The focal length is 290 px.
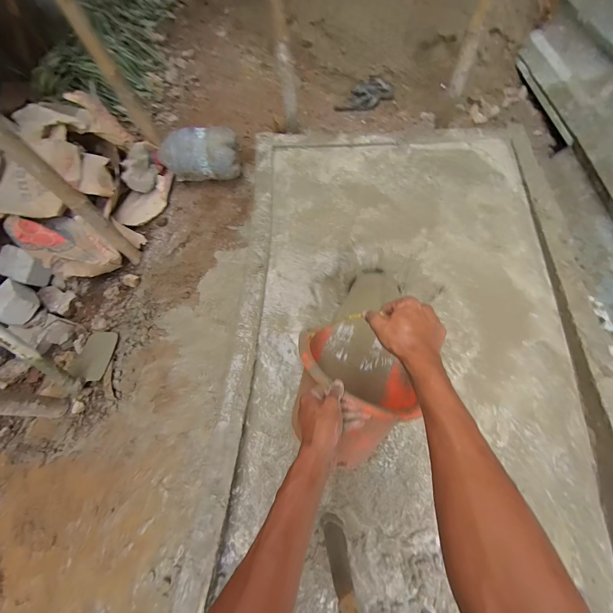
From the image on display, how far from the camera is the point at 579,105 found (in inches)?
59.49

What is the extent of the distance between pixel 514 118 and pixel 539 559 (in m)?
2.311

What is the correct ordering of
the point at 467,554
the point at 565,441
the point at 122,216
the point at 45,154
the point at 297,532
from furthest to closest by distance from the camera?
1. the point at 122,216
2. the point at 45,154
3. the point at 565,441
4. the point at 297,532
5. the point at 467,554

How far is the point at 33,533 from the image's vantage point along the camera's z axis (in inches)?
41.34

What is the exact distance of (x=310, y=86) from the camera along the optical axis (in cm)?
208.1

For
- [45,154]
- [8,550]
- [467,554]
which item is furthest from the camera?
[45,154]

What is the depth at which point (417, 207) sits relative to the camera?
1257 millimetres

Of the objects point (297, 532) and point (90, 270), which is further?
point (90, 270)

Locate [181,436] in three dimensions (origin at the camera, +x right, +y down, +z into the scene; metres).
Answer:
(-0.474, 0.495, 1.107)

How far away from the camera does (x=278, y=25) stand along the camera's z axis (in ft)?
3.774

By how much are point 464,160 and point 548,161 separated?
1.957 feet

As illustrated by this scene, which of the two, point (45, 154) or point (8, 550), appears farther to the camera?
point (45, 154)

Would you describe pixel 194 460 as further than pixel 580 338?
Yes

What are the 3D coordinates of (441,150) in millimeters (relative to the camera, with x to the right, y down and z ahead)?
(625, -722, 1351)

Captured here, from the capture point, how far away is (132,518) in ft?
3.298

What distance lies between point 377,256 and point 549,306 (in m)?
0.610

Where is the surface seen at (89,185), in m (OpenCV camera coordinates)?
(-1.083, -0.604, 1.452)

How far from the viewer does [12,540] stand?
104.8cm

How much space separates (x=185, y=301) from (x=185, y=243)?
0.355m

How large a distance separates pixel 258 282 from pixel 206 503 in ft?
2.382

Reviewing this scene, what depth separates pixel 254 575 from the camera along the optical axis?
10.96 inches

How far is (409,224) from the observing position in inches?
47.64

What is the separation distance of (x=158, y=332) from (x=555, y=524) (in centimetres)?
153.4
